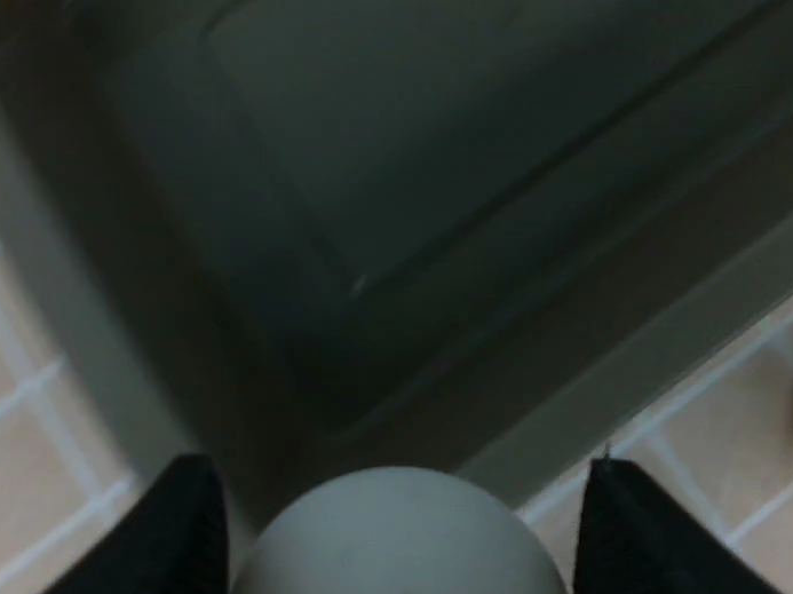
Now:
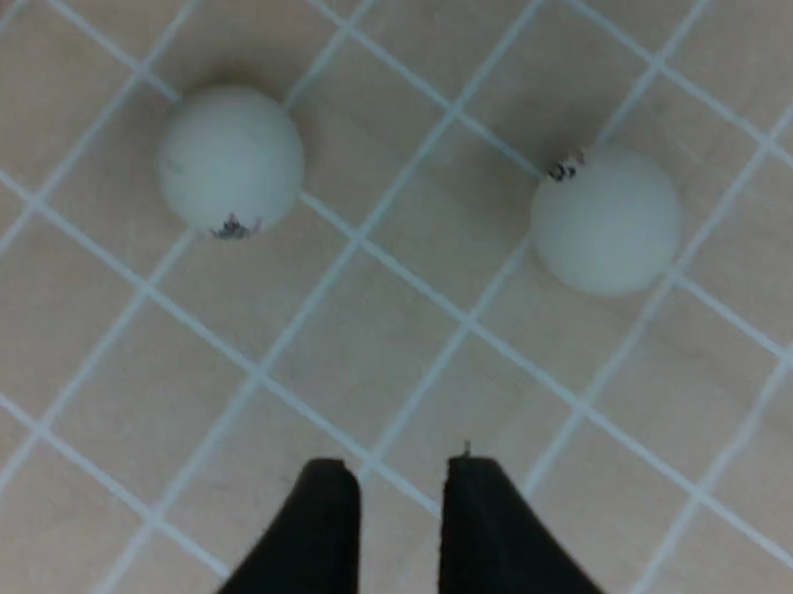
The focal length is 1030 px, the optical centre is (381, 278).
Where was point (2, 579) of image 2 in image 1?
out of view
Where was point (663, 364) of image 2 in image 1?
out of view
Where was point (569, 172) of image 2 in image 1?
out of view
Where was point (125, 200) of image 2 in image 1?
[774, 398]
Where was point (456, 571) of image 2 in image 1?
on the gripper
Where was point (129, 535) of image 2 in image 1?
out of view
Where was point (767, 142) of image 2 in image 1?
out of view
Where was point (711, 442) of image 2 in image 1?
out of view
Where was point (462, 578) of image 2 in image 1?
on the gripper
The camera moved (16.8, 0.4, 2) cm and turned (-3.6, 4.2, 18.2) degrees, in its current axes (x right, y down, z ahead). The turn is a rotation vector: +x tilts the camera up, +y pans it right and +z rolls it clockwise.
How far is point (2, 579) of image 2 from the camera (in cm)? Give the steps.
Match in image 1: out of view, so can't triangulate
Estimated depth ~ 28.0 cm
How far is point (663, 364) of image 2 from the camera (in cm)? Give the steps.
Match in image 1: out of view, so can't triangulate
Estimated depth ~ 29.6 cm
